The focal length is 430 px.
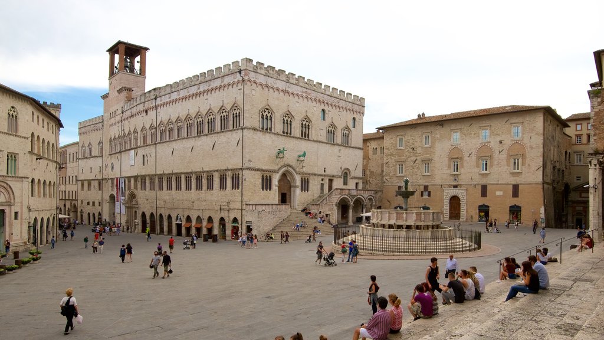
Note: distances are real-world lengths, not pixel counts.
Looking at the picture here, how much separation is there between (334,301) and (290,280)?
4480 mm

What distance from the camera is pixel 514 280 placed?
1521 cm

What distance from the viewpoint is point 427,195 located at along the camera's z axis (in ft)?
177

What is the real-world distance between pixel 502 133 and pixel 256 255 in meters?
33.4

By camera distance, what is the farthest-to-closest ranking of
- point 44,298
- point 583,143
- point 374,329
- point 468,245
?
point 583,143, point 468,245, point 44,298, point 374,329

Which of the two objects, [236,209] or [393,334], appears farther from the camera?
[236,209]

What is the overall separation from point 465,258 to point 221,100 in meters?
29.9

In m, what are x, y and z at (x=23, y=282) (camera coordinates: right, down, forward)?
(-13.23, 5.33, 20.33)

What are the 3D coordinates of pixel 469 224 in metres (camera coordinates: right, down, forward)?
(18.73, 6.11, 47.97)

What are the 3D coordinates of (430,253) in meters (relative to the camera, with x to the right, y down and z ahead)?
(7.76, 5.05, 25.92)

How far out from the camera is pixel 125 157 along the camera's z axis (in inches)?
2391

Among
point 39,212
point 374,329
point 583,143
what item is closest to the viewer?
point 374,329

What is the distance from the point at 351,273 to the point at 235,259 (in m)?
9.72

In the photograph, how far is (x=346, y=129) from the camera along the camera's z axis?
5494cm

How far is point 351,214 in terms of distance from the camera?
50531 mm

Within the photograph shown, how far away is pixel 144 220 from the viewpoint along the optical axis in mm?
57000

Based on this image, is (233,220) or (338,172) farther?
(338,172)

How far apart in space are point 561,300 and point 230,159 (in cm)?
3537

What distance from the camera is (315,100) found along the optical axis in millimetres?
50250

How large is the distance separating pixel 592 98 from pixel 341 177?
30.6 meters

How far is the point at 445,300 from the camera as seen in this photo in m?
12.3

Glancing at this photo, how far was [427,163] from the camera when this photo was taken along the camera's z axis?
54.4 metres
